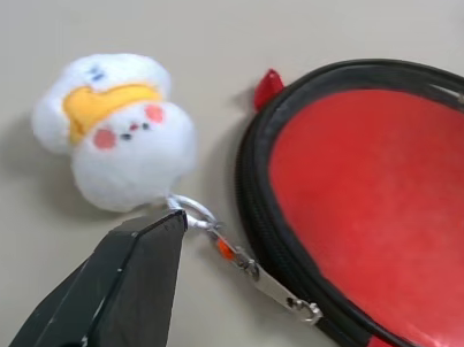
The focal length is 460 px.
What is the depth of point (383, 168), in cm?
21.7
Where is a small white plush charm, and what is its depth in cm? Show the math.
Pixel: (108, 115)
Endpoints: (69, 65), (171, 189)
Span in pixels = √((171 − 69)² + (189 − 65)²) = 161 px
Real span ≈ 6.2 cm
Distance = focal length × real span ÷ span in pixels = 460 × 6.2 ÷ 161 = 17.7 cm
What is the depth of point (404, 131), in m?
0.237
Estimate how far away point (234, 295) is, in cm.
17.3
